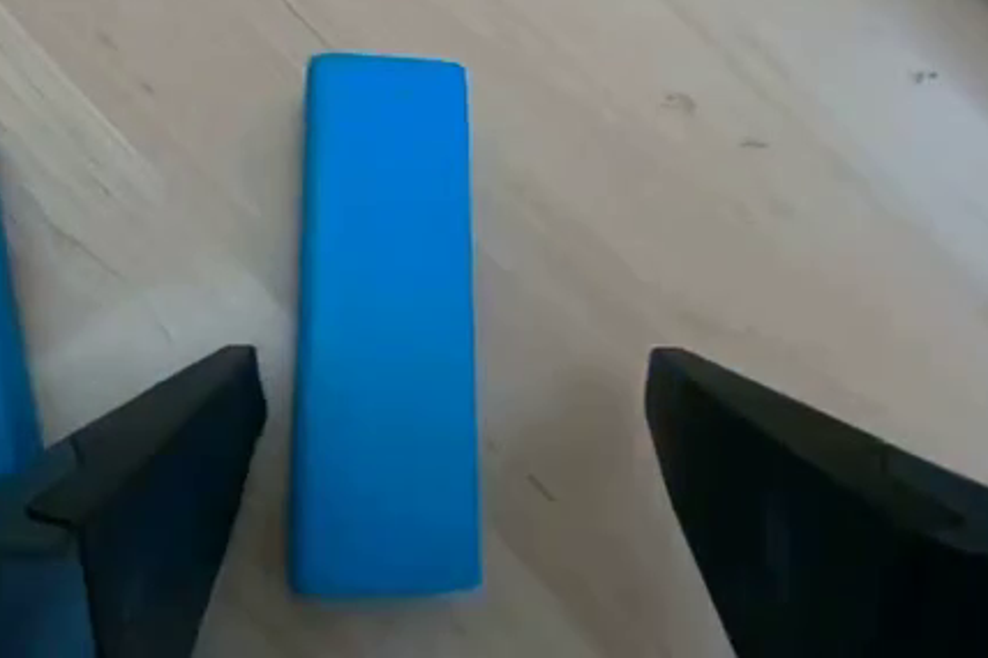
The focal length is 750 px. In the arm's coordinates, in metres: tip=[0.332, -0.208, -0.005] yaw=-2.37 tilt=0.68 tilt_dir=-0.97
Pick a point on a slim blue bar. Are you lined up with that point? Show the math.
Slim blue bar: pixel (382, 317)
Going straight down, the gripper lands at: (456, 376)
Gap right in the picture ≈ -0.013 m
Gap up in the picture ≈ 0.005 m
Picture right, in the arm's axes = (cos(yaw), sin(yaw)) = (cos(-2.37), sin(-2.37)) = (-0.717, -0.697)
Picture up, in the arm's axes = (-sin(yaw), cos(yaw)) = (0.697, -0.717)
Move = gap right × picture right + gap up × picture up = -0.013 × (-0.717, -0.697) + 0.005 × (0.697, -0.717) = (0.013, 0.005) m
New position = tip + move = (0.332, -0.208) + (0.013, 0.005) = (0.345, -0.203) m
Length of the move = √(0.013² + 0.005²) = 0.014 m
Lined up (within 0.02 m)? 0.014 < 0.02, so yes
